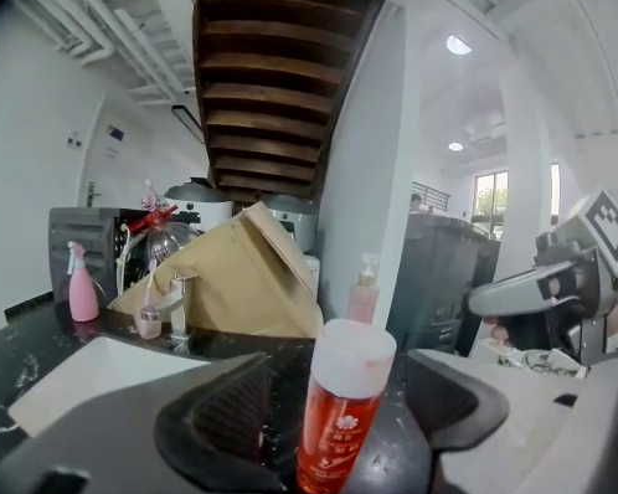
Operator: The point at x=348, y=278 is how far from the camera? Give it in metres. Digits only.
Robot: 1.074
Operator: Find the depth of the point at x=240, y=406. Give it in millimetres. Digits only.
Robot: 60
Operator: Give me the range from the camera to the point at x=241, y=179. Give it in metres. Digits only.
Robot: 2.383
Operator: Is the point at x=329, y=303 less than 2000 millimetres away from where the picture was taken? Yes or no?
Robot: yes
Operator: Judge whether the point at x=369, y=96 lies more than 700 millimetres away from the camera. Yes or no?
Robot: yes
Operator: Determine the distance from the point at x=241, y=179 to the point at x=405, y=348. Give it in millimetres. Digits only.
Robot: 2531
